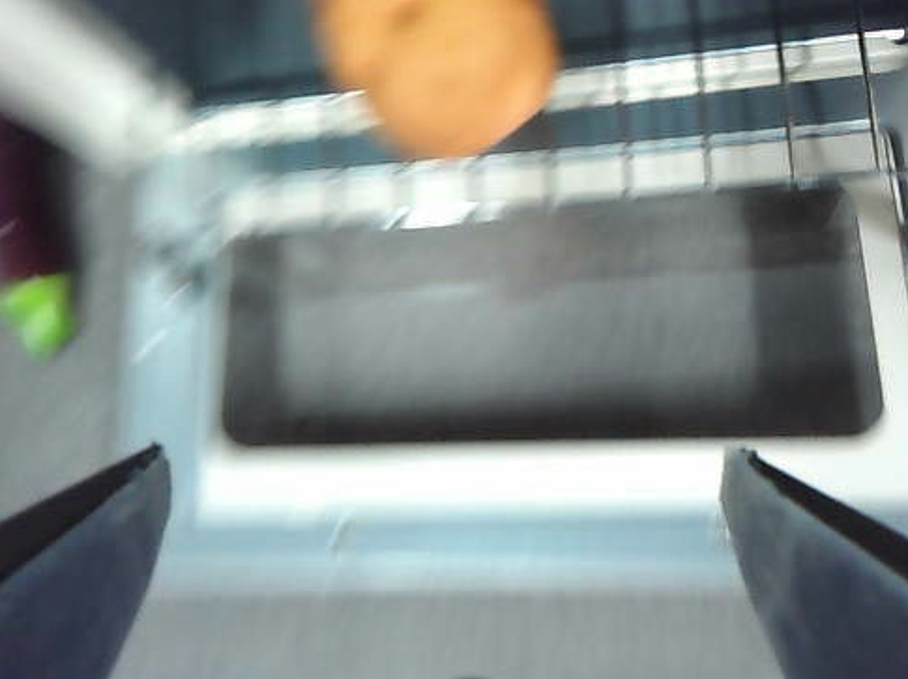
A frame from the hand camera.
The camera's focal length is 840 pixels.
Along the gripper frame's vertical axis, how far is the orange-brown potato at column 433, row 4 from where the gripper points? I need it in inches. 2.6 up
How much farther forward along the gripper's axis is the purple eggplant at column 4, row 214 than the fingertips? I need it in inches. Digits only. 8.4
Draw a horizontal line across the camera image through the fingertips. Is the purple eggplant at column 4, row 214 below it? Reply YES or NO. NO
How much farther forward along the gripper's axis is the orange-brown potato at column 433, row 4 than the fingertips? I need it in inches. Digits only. 4.2
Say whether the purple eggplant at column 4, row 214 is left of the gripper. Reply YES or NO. YES
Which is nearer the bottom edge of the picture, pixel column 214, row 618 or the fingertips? pixel column 214, row 618
